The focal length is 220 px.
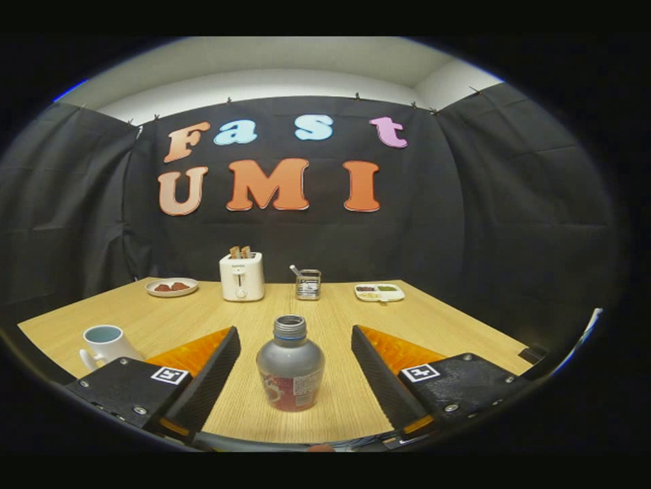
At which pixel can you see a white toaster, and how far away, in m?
(241,276), 0.682 m

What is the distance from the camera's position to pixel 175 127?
85.0cm

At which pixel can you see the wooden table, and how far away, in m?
(445, 319), 0.563 m

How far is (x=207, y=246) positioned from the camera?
0.942 metres

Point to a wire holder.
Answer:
(308, 284)

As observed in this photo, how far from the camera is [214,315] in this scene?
0.567m

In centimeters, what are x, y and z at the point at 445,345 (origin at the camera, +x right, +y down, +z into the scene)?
(30.3, 26.9, 41.1)

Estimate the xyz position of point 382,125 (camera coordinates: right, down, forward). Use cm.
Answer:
(33.5, -72.1, 97.9)

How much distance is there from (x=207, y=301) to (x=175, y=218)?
1.854 ft

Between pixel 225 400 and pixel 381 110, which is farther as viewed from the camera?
pixel 381 110

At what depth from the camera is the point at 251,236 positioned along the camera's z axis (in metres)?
0.964

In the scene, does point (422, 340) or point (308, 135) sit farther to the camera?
point (308, 135)

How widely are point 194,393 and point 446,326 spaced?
0.645 m

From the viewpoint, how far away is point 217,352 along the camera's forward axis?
0.313 feet

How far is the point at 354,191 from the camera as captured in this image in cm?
99.6

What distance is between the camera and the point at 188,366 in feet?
0.247

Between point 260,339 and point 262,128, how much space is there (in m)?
1.047

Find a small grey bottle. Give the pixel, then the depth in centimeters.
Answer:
(290, 367), 19.0 centimeters

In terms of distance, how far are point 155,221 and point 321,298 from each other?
0.967 metres

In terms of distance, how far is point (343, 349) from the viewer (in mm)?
435

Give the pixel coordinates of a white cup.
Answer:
(105,345)

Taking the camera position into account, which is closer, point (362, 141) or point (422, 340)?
point (422, 340)

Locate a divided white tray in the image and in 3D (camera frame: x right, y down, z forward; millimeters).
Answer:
(379, 293), at (210, 208, 796)
